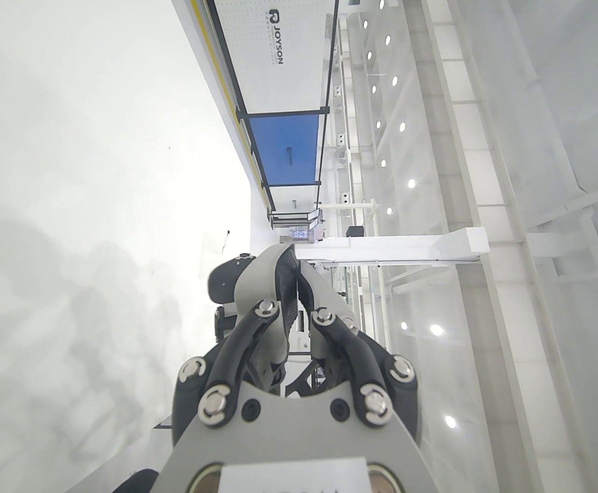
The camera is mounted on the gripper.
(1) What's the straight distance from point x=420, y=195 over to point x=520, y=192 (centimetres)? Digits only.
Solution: 131.7
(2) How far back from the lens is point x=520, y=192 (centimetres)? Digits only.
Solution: 227.8
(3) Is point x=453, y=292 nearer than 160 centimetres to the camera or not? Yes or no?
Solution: no
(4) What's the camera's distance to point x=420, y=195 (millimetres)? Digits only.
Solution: 3489
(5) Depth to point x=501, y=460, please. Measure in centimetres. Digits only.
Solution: 222.5
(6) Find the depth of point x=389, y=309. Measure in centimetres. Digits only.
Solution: 450.4
